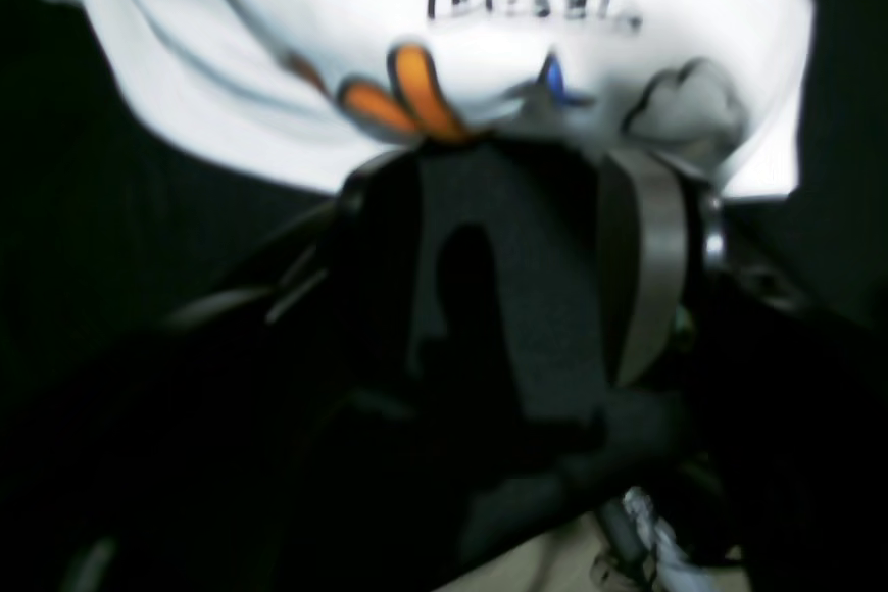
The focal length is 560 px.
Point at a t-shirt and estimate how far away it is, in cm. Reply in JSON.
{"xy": [351, 7], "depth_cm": 18.0}
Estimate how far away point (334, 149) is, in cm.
22.7
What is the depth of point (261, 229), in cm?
22.1
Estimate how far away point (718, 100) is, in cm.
18.8
